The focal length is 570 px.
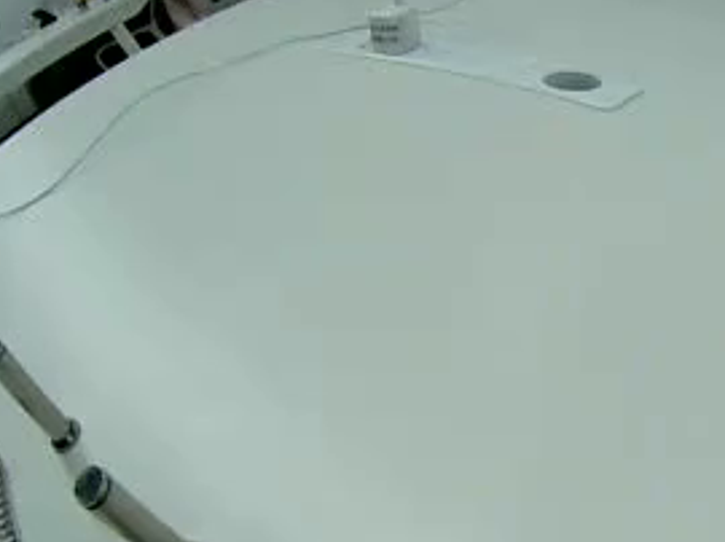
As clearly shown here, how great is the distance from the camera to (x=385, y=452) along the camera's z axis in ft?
0.594

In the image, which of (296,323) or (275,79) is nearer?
(296,323)

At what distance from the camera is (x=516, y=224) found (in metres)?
0.257

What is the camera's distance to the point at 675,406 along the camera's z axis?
0.544 ft

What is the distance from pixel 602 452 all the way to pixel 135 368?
201 millimetres

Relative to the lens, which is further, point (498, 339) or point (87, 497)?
point (498, 339)

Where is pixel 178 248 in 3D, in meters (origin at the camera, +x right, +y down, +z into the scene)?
(-0.105, -0.016, 0.309)

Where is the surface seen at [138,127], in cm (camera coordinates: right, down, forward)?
(-21.7, -13.9, 49.5)

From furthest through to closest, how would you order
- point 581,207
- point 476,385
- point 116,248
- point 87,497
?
point 116,248 → point 581,207 → point 476,385 → point 87,497

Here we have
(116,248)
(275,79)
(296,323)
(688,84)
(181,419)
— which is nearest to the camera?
(181,419)

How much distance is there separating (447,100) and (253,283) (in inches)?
7.77

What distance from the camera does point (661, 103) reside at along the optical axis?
34.1cm

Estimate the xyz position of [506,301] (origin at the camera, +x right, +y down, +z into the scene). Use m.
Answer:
(0.057, 0.012, 0.220)

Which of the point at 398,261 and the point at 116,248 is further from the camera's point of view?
the point at 116,248

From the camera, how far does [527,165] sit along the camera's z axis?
0.296 m

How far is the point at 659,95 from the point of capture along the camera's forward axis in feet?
1.149

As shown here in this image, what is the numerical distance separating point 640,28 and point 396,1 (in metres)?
0.296

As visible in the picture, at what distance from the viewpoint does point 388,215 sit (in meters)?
0.283

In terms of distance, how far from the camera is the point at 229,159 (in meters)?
0.378

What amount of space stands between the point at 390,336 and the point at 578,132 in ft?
0.615

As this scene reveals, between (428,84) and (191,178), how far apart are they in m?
0.180

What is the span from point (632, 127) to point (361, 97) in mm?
194

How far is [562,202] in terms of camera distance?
265 millimetres
